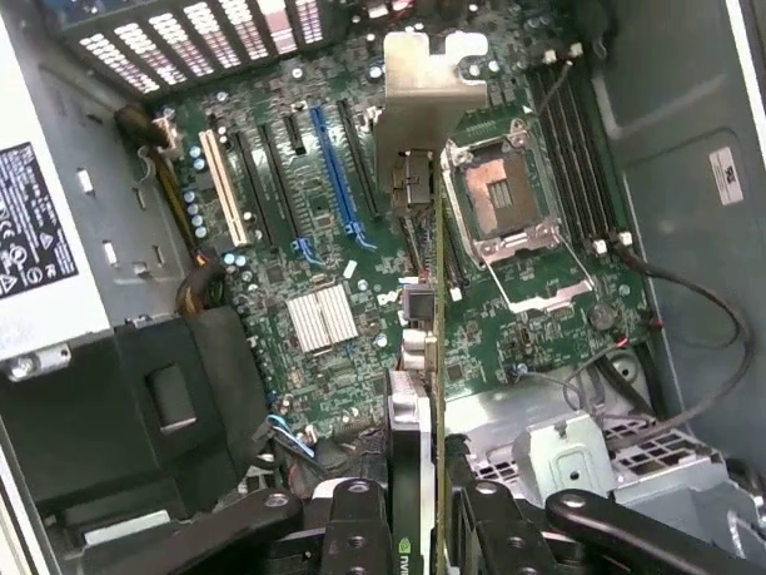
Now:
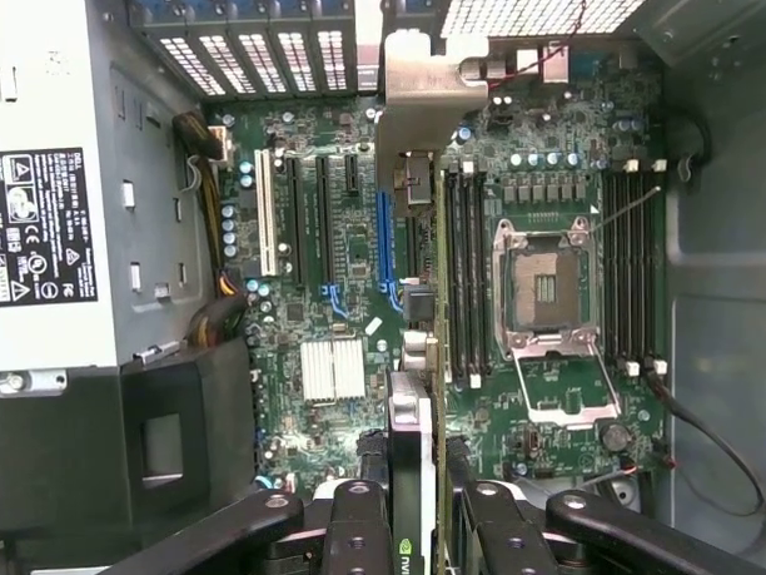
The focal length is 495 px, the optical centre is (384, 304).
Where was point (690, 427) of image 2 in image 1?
[665, 283]
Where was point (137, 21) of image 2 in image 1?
[55, 29]
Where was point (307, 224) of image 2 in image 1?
[265, 191]
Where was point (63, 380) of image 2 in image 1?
[66, 352]
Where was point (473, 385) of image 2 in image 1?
[455, 298]
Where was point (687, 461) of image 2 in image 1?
[673, 319]
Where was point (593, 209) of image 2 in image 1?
[526, 109]
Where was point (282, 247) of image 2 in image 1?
[247, 216]
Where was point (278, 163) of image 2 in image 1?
[223, 140]
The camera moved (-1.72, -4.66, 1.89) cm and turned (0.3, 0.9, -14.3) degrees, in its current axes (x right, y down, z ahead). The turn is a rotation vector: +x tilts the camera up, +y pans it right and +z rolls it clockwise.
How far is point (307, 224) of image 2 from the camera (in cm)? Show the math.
Match in image 1: (265, 191)
Lens distortion: small
Corrected for the turn = (265, 191) rotated by (-0.3, -0.9, 14.3) degrees = (288, 166)
Disparity in y = 166 - 224 = -58 px
Pixels from centre = 166 - 304 = -138 px
Depth = (focal length · move down - pixels from centre · move ahead) / disparity = (495 · (-4.66) - (-138) · 1.89) / (-58) = (-2306.7 - (-260.82)) / (-58) = -2045.88 / (-58) = 35.3 cm
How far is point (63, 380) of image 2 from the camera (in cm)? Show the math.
Match in image 1: (66, 352)
Lens distortion: small
Corrected for the turn = (66, 352) rotated by (-0.3, -0.9, 14.3) degrees = (53, 273)
Disparity in y = 273 - 380 = -107 px
Pixels from centre = 273 - 304 = -31 px
Depth = (focal length · move down - pixels from centre · move ahead) / disparity = (495 · (-4.66) - (-31) · 1.89) / (-107) = (-2306.7 - (-58.59)) / (-107) = -2248.11 / (-107) = 21.0 cm
